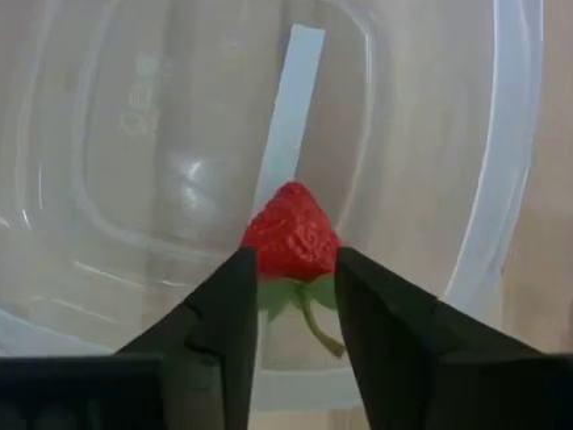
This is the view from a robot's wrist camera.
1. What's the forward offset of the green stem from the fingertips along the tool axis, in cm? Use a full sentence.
The remaining forward travel before the fingers are even with the green stem is 2.5 cm.
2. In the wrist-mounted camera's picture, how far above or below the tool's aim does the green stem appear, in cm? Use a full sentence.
The gripper's vertical error to the green stem, expressed in its own frame, is 4.6 cm down.
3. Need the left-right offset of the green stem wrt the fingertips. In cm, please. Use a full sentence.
The sideways correction needed to align the end effector with the green stem is 1.2 cm to the right.
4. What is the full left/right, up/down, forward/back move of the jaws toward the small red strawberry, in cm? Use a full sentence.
In gripper coordinates, the offset from the fingertips to the small red strawberry is 0.3 cm to the left, 0.2 cm up and 1.2 cm forward.
